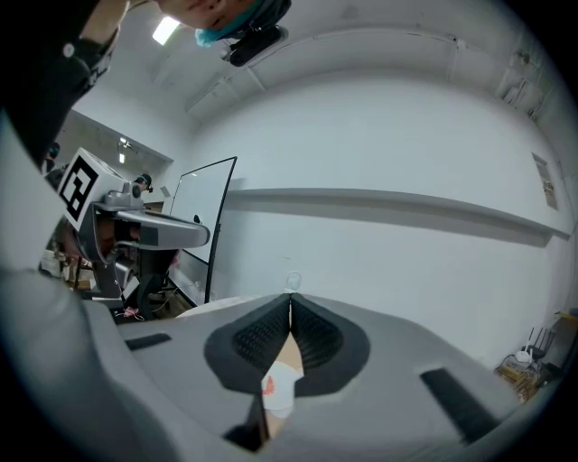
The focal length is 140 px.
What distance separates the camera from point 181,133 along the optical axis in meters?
2.017

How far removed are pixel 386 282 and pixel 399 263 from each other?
0.460ft

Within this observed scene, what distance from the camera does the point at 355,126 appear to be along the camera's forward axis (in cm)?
78.3

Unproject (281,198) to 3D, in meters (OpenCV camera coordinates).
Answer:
(-0.069, -0.254, 1.126)

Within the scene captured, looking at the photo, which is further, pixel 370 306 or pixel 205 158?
pixel 205 158

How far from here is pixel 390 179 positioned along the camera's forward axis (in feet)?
2.100

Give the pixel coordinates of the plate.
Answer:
(282, 393)

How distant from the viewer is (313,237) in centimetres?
94.3

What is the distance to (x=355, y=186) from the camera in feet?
2.383

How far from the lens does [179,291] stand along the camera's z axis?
5.008ft

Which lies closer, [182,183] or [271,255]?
[271,255]

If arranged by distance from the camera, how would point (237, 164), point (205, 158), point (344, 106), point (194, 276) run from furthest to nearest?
point (205, 158), point (194, 276), point (237, 164), point (344, 106)

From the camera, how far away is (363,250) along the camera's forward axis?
2.559 ft

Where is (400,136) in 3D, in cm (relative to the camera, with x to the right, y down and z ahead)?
(71.6, -59.2, 63.2)

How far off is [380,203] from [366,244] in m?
0.282

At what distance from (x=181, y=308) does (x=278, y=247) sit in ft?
5.004

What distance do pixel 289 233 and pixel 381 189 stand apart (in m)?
0.683

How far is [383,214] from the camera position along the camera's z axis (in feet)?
2.487
